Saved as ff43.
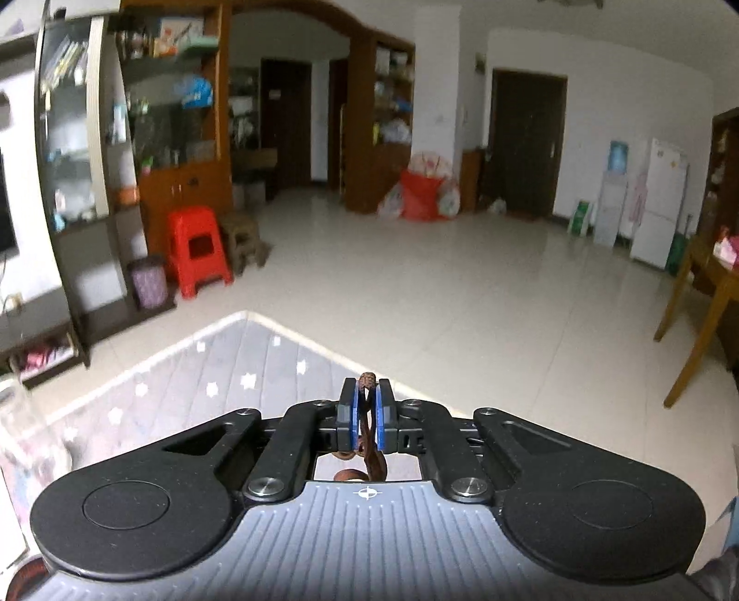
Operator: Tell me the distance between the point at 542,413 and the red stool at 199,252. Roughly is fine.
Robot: 2.2 m.
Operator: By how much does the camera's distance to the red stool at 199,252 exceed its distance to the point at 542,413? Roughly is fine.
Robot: 0.8 m.
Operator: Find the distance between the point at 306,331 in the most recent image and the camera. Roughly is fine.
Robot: 1.8 m.
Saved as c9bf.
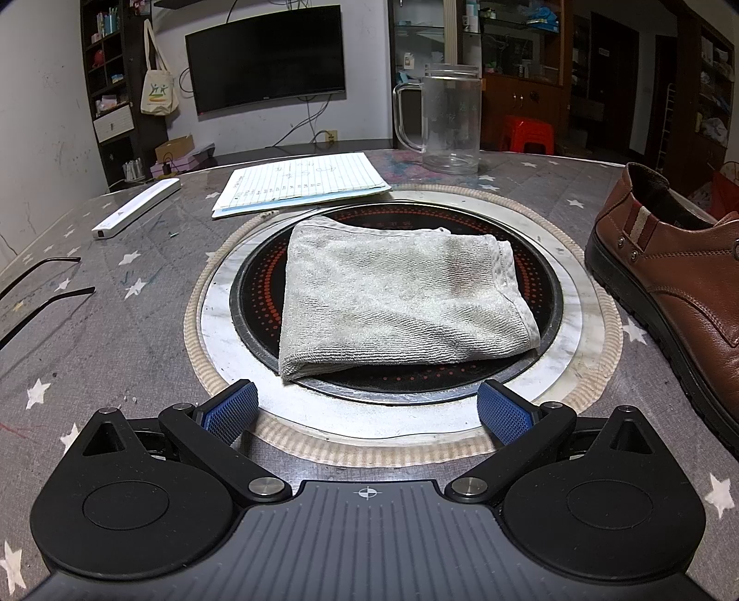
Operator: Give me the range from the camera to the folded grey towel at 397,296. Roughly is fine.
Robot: 0.2 m.
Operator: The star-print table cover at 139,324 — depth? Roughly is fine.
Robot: 0.2 m.
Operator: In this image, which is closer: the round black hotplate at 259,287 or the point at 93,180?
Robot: The round black hotplate at 259,287.
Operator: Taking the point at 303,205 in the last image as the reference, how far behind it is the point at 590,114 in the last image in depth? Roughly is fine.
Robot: 3.0 m.
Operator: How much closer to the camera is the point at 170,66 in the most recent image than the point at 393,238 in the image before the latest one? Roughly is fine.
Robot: 1.5 m.
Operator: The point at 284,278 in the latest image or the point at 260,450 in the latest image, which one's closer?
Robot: The point at 260,450 in the latest image.
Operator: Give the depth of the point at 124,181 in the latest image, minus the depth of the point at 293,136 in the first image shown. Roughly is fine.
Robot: -2.8 m.
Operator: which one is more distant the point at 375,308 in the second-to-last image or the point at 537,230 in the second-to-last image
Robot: The point at 537,230 in the second-to-last image.
